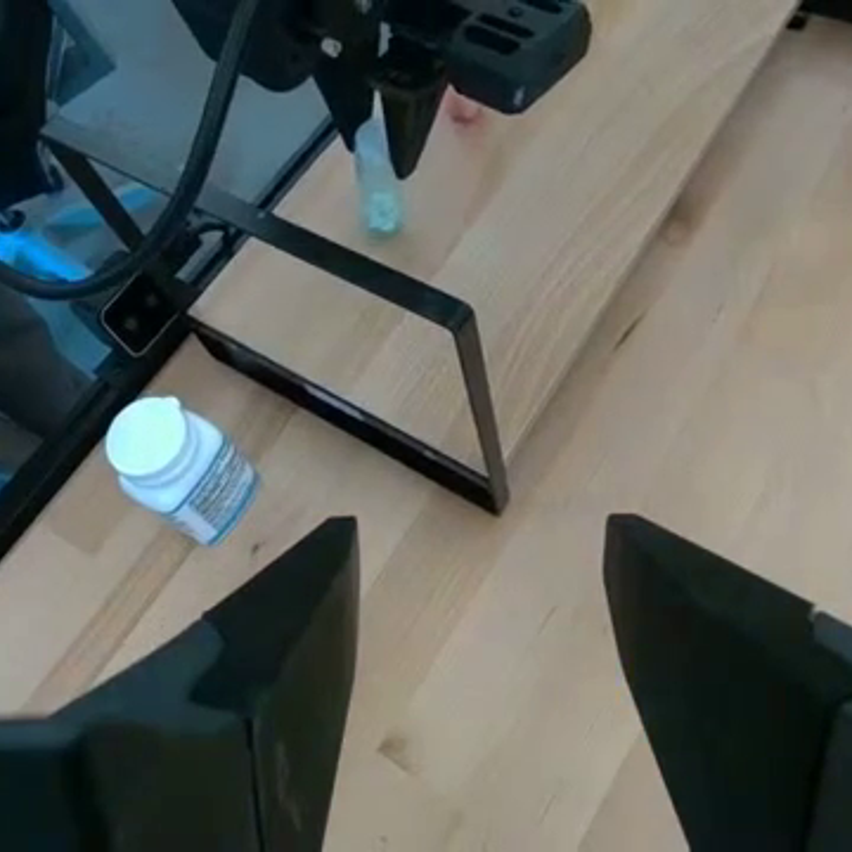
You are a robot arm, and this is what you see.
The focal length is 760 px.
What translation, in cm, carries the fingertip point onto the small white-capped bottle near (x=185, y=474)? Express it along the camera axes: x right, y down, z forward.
(-12.3, 0.7, 24.6)
